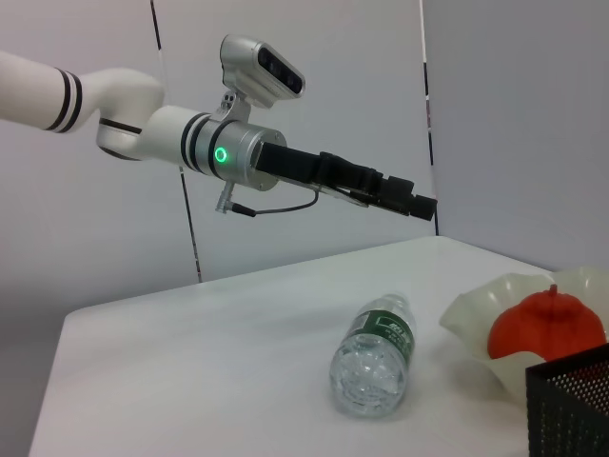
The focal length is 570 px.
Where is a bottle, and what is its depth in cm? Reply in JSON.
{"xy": [374, 357], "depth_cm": 43.9}
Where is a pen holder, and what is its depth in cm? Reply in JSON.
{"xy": [571, 406], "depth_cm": 24.8}
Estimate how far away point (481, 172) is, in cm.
83.9
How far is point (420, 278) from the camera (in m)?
0.77
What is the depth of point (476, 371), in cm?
50.3
